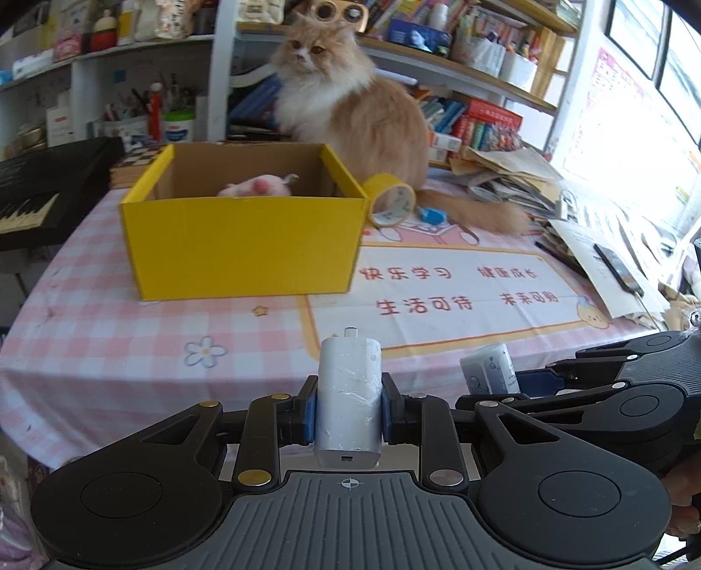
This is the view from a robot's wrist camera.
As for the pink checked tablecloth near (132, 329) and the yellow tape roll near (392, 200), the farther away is the yellow tape roll.
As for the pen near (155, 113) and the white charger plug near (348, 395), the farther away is the pen.
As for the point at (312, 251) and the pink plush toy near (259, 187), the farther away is the pink plush toy near (259, 187).
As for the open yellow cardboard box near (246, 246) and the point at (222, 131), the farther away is the point at (222, 131).
